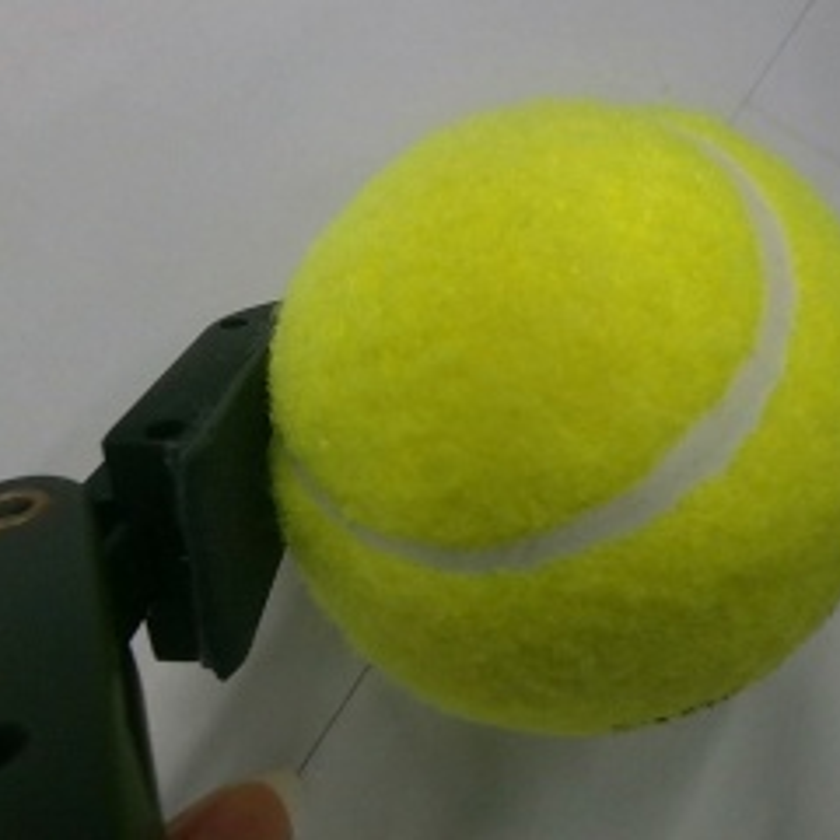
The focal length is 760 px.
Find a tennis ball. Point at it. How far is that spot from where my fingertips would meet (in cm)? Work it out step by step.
Where the fingertips would meet: pixel (544, 387), depth ~ 10.8 cm
Tennis ball: pixel (586, 362), depth ~ 6.3 cm
Ahead = object depth - fingertip depth = 6.3 - 10.8 = -4.5 cm
Right of the fingertips ~ 0.2 cm
Down from the fingertips ~ 0.0 cm
Straight-line distance = sqrt(ahead**2 + right**2 + down**2) = sqrt((-4.5)**2 + 0.2**2 + 0.0**2) = 4.5 cm
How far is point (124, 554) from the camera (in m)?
0.075
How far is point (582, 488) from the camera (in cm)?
6.4
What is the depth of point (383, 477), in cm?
7.0
